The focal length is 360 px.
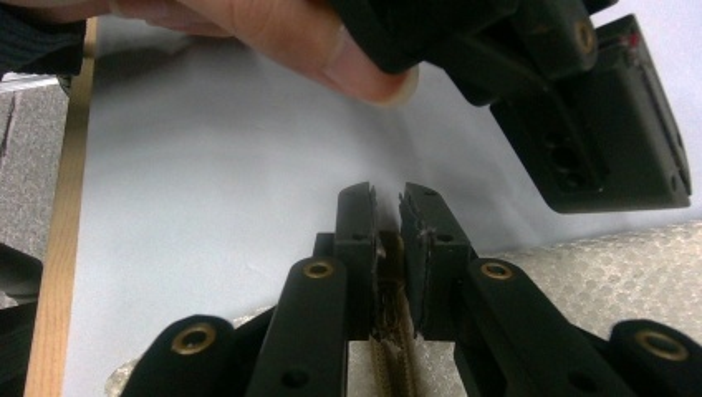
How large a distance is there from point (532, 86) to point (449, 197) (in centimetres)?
6.3

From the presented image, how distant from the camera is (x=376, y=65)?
60mm

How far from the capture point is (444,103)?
13.6 centimetres

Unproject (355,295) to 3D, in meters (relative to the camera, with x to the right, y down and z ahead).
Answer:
(0.001, 0.020, 0.073)

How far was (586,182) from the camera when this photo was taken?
72 millimetres

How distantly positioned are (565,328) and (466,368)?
19 mm

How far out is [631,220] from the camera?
0.372ft

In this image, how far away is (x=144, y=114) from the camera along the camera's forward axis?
141mm

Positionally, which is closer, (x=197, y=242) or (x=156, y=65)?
(x=197, y=242)

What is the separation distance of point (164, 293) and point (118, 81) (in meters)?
0.095

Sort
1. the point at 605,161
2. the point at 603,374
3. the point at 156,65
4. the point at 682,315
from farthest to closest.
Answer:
the point at 156,65
the point at 682,315
the point at 605,161
the point at 603,374

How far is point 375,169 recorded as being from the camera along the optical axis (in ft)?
0.414

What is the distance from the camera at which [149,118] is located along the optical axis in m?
0.141

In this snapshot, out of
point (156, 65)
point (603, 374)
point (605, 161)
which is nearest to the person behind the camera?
point (603, 374)

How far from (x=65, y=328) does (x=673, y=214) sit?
208 millimetres

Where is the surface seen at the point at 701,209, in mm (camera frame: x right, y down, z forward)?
(112, 4, 114)

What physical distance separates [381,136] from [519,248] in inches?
2.35

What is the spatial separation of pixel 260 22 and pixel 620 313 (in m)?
0.117

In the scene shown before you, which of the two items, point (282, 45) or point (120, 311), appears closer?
point (282, 45)

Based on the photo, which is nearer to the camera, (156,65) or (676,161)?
(676,161)

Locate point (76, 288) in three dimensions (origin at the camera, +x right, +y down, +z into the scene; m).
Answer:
(-0.088, 0.029, 0.115)

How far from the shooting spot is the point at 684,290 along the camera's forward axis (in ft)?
0.331

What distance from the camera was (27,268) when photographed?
0.302 meters
